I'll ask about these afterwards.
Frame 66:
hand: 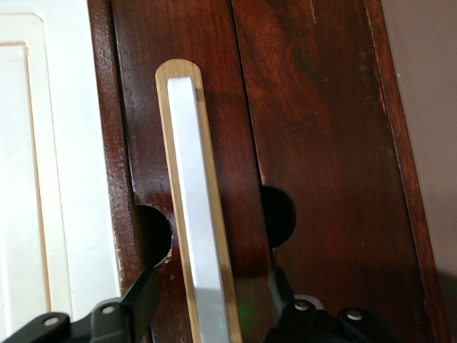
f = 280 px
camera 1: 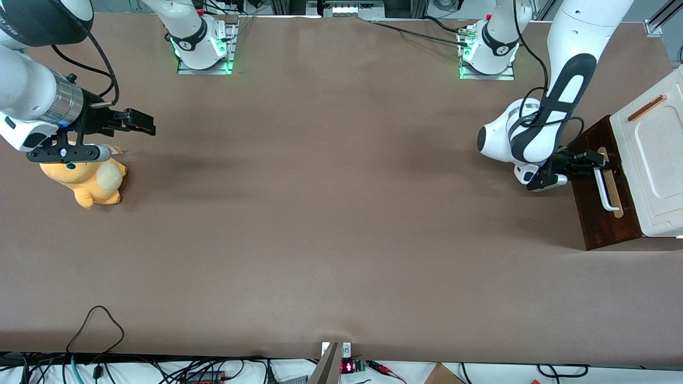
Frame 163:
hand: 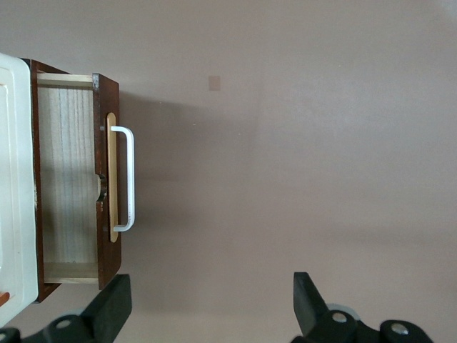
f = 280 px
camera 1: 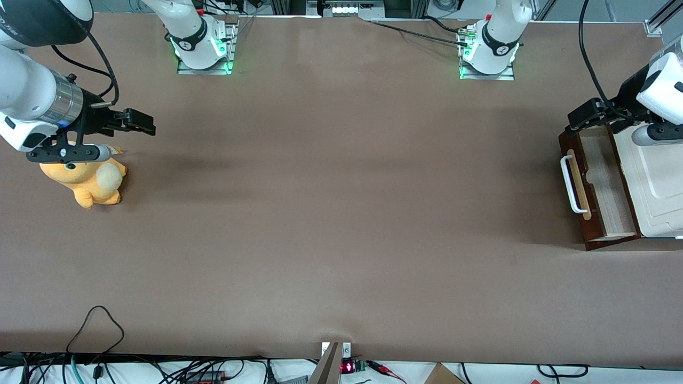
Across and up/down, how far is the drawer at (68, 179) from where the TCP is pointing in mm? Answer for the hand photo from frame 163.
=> left: 241 and up: 1
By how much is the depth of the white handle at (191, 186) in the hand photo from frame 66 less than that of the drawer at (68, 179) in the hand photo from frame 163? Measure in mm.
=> 287
